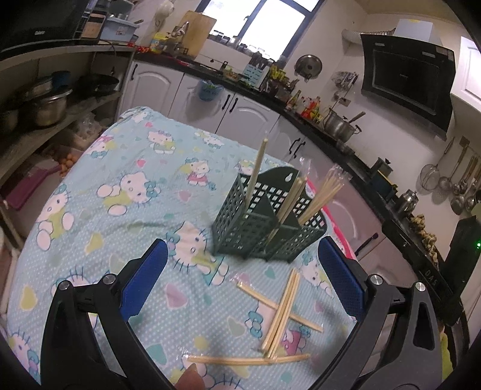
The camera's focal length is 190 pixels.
Question: Give the depth of the desk near [126, 168] relative to the camera. Measure in cm. Answer in JSON.
Answer: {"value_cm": 33.6}

Question: Depth of the spot at pixel [190, 120] from the viewer? Measure in cm. Answer in JSON.
Answer: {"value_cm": 131.4}

Question: Along the viewing direction, how far away is the spot at pixel [197, 52]? Measure in cm. Answer in JSON.
Answer: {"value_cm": 137.2}

